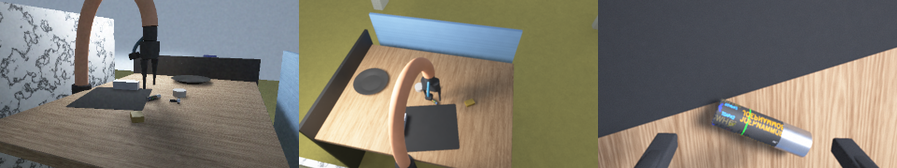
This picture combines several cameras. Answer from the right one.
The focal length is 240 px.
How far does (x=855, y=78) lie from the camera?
0.16 meters

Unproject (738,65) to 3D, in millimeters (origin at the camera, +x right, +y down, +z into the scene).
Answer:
(-6, -12, 156)

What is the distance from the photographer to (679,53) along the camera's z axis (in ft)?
0.50

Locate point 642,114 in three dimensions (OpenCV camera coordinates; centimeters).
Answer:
(-7.4, 2.2, 16.4)

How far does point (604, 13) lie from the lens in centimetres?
14.4

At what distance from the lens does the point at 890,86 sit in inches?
6.40

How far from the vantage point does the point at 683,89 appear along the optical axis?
0.16m

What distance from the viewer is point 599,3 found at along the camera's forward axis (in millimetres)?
143

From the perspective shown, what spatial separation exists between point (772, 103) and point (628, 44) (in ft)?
0.34

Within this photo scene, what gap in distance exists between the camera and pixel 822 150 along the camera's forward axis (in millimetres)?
175

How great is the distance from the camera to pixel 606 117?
6.43 inches

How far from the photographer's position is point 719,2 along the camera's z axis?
145 millimetres

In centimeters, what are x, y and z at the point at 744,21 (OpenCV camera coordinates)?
(-0.2, -3.9, 14.8)
